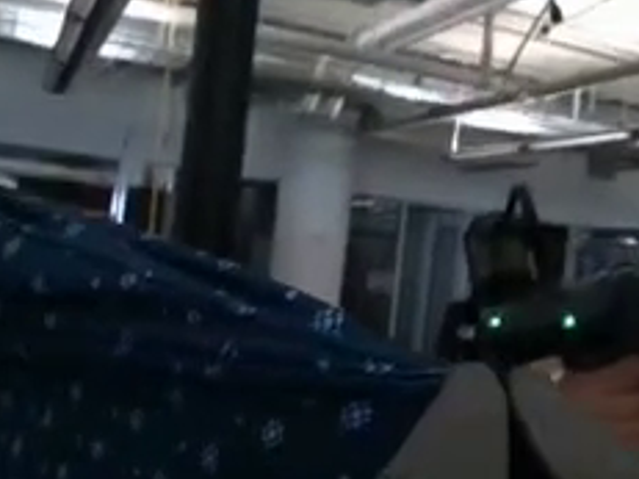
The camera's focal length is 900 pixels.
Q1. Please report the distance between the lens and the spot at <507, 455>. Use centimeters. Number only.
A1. 8.0

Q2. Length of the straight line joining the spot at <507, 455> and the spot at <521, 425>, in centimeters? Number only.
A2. 0.8

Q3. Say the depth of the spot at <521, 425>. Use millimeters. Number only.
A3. 88

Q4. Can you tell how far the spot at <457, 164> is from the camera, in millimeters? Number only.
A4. 5081

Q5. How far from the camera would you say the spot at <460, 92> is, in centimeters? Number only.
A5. 509.7

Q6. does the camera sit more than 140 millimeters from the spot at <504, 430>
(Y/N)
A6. N

